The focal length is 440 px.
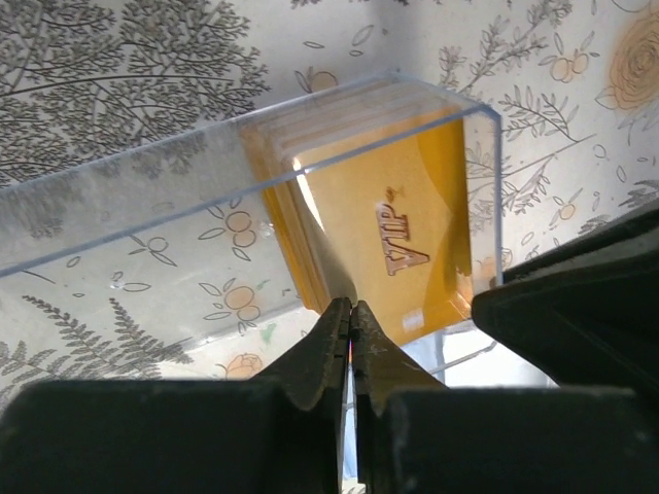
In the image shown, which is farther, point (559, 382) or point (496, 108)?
point (496, 108)

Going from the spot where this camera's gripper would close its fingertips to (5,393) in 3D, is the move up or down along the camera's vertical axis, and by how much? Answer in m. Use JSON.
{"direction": "down", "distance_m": 0.040}

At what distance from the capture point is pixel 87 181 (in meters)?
0.155

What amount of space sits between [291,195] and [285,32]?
5.9 cm

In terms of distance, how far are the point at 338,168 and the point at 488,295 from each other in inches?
2.42

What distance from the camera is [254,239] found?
0.184 meters

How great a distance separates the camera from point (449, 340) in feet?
0.776

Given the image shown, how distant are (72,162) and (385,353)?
124 millimetres

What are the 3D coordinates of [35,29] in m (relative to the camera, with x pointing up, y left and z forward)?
(0.062, 0.084, 0.131)

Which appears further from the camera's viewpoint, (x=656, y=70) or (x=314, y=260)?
(x=656, y=70)

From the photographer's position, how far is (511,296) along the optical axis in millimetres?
127

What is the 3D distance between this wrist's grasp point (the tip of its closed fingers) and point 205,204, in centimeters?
6.8

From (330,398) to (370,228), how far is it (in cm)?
7.5

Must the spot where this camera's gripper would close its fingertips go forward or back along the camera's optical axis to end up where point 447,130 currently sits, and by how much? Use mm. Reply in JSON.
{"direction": "back", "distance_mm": 21}

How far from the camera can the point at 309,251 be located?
5.58 inches

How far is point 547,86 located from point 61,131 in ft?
0.616

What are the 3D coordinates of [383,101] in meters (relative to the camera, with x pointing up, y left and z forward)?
(0.048, -0.018, 0.145)

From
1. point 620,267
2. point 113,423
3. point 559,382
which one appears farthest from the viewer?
point 559,382

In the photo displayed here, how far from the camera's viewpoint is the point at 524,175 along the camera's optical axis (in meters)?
0.207

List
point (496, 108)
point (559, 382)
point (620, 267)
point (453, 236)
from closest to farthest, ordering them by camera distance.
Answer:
1. point (620, 267)
2. point (559, 382)
3. point (453, 236)
4. point (496, 108)

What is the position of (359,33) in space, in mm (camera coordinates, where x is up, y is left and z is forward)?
(75, -11, 155)

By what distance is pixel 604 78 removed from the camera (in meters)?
0.193

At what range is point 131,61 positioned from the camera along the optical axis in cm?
14.1

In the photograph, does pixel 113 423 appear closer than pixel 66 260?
Yes

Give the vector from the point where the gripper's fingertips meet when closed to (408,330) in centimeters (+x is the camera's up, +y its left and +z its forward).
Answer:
(-1.1, -2.3, 1.7)

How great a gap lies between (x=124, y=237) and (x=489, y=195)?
15.7cm

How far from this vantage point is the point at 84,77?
0.140m
